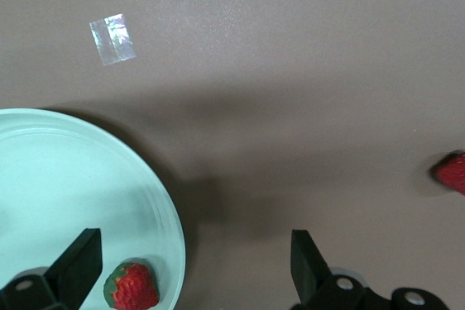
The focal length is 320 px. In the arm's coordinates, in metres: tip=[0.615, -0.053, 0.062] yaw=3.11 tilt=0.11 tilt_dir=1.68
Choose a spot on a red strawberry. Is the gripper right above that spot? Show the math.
Red strawberry: at (457, 171)
Where the gripper would land: (202, 182)
Offset right in the image ≈ 0.177 m
Offset up in the image ≈ 0.009 m
Image right, in the arm's axes = (cos(yaw), sin(yaw)) = (cos(3.11), sin(3.11)) = (-1.000, 0.032)
Image up, in the arm's axes = (-sin(yaw), cos(yaw)) = (-0.032, -1.000)
Move = offset right × image right + offset up × image up = 0.177 × (-1.000, 0.032) + 0.009 × (-0.032, -1.000) = (-0.177, -0.003) m
Goal = tip + move = (0.615, -0.053) + (-0.177, -0.003) = (0.438, -0.056) m
Length of the move = √((-0.177)² + (-0.003)²) = 0.177 m
Lined up (within 0.02 m)? 0.177 ≥ 0.02, so no
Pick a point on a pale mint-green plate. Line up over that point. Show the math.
Pale mint-green plate: at (41, 175)
Where the gripper would land: (202, 182)
Offset right in the image ≈ -0.113 m
Offset up in the image ≈ 0.008 m
Image right, in the arm's axes = (cos(yaw), sin(yaw)) = (cos(3.11), sin(3.11)) = (-1.000, 0.032)
Image up, in the arm's axes = (-sin(yaw), cos(yaw)) = (-0.032, -1.000)
Move = offset right × image right + offset up × image up = -0.113 × (-1.000, 0.032) + 0.008 × (-0.032, -1.000) = (0.113, -0.012) m
Goal = tip + move = (0.615, -0.053) + (0.113, -0.012) = (0.728, -0.065) m
Length of the move = √(0.113² + (-0.012)²) = 0.114 m
Lined up to begin with (within 0.02 m)? 0.114 ≥ 0.02, so no
